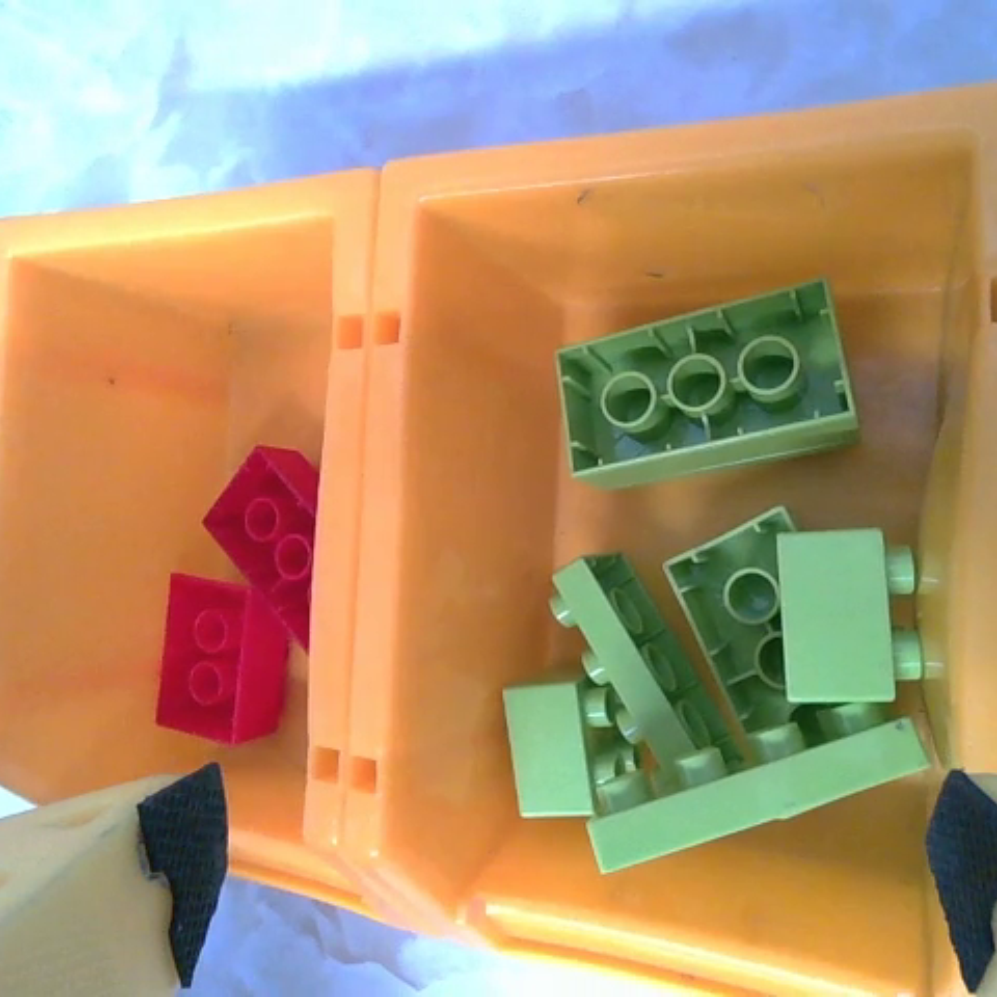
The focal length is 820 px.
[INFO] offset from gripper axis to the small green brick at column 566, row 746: Left: 0.1 cm, down: 6.3 cm.
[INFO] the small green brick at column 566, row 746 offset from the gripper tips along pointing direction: 8.1 cm.
